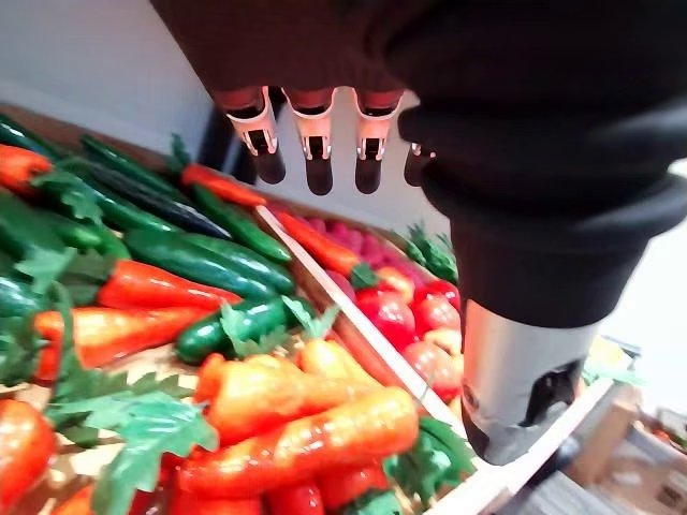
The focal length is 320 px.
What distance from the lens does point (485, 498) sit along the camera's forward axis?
221 millimetres

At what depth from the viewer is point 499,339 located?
0.249ft

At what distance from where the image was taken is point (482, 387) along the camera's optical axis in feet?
0.28

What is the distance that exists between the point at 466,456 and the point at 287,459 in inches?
5.14

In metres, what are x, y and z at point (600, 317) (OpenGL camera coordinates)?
(0.052, -0.010, -0.068)

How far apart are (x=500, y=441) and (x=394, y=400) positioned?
0.13 metres

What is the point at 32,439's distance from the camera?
14.8 centimetres

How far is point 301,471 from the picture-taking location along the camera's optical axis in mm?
184

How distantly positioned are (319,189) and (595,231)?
0.519ft

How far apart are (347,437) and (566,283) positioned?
173 millimetres

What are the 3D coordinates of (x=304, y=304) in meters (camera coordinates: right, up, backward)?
(-0.059, -0.045, -0.396)

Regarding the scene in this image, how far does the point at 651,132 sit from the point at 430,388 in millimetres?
328

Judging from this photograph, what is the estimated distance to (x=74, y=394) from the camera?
184 mm

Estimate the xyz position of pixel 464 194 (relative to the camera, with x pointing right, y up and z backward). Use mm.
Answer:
(22, 14, -65)

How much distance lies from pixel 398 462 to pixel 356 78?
24.5 centimetres

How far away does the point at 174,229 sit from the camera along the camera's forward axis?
1.438ft

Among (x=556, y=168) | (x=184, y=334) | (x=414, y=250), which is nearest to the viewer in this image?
(x=556, y=168)

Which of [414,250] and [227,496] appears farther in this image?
[414,250]

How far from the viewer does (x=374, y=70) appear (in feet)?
0.24

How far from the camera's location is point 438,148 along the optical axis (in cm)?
6.3

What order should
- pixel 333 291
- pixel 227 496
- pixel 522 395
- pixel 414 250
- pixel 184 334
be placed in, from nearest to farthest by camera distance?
pixel 522 395 < pixel 227 496 < pixel 184 334 < pixel 333 291 < pixel 414 250

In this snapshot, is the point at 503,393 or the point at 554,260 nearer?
the point at 554,260

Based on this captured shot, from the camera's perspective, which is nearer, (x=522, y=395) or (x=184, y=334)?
(x=522, y=395)
